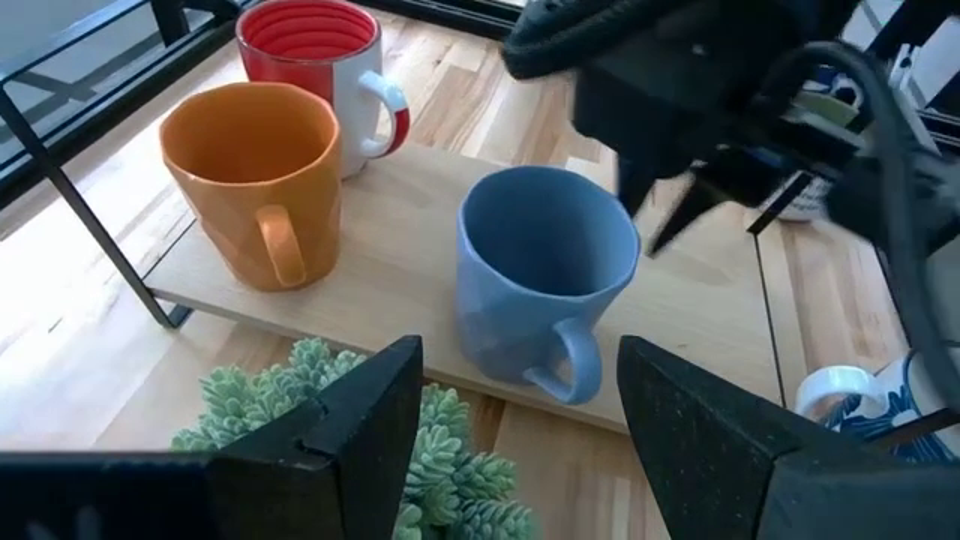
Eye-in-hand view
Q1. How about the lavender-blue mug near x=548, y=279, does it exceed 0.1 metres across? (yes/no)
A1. No.

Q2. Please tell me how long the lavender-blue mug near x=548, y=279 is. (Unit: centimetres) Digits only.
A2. 12.1

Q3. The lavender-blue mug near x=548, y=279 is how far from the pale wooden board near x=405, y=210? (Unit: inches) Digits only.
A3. 5.0

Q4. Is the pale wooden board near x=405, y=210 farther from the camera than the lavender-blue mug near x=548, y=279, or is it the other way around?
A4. pale wooden board

